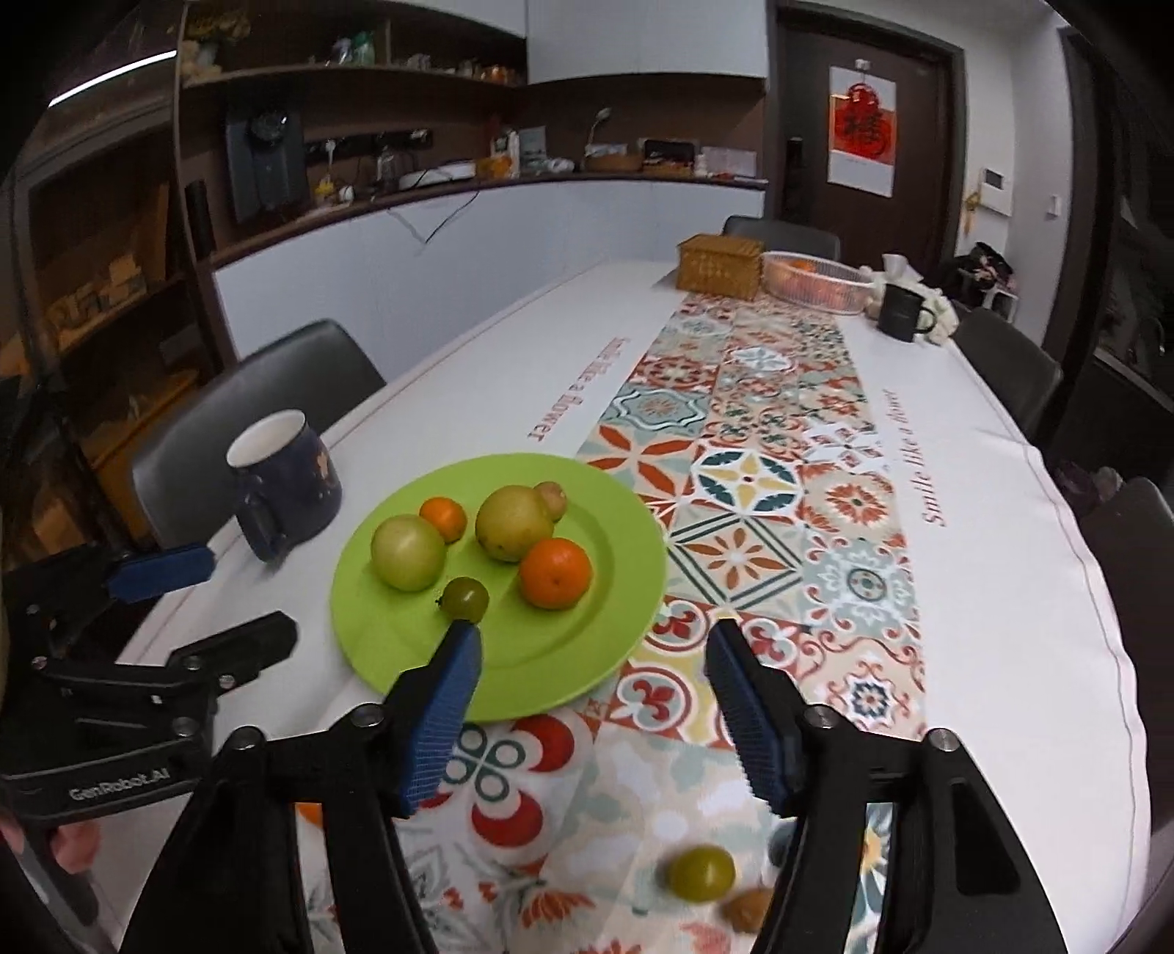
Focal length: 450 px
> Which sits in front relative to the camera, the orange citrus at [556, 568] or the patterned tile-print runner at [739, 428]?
the orange citrus
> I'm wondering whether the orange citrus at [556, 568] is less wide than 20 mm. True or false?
false
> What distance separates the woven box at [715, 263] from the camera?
~753 mm
